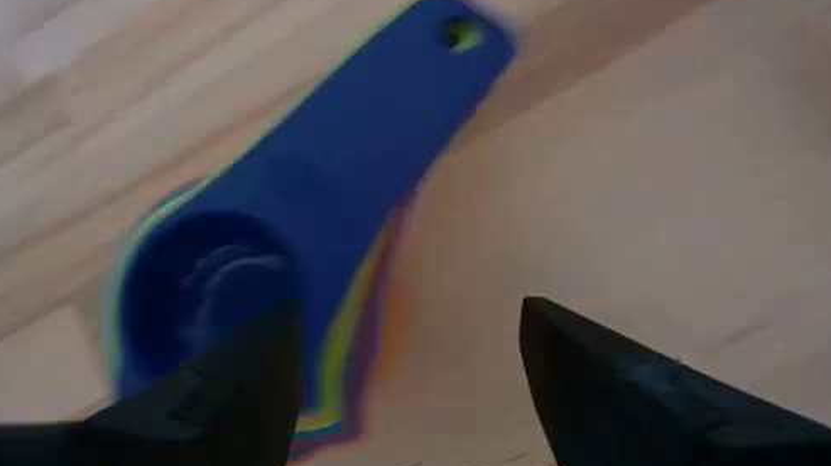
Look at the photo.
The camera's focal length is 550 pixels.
(1) From the camera's view, which side of the dark blue cup at x=208, y=286 should you push, left or right, to slide it toward the handles at x=385, y=107?
(A) left
(B) right
Solution: (A)
(2) If objects in the photo were listed from top to bottom, which of the handles at x=385, y=107 or the dark blue cup at x=208, y=286 would come earlier?
(A) the handles
(B) the dark blue cup
Solution: (A)
(3) Listing them left to right as the camera sees them, which should I name first, the dark blue cup at x=208, y=286 or the handles at x=385, y=107?
(A) the dark blue cup
(B) the handles
Solution: (A)
